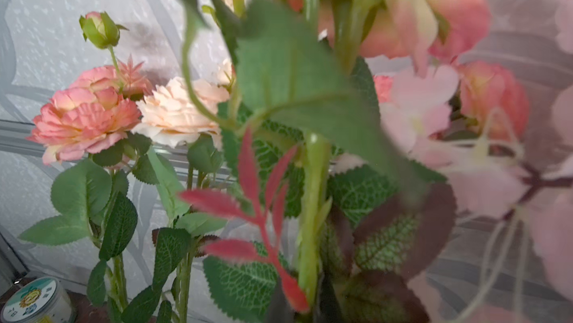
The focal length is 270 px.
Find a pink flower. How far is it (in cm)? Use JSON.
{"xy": [86, 119], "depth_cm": 20.2}
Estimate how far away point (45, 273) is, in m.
0.663
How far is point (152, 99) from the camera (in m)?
0.186
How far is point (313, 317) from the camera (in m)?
0.072
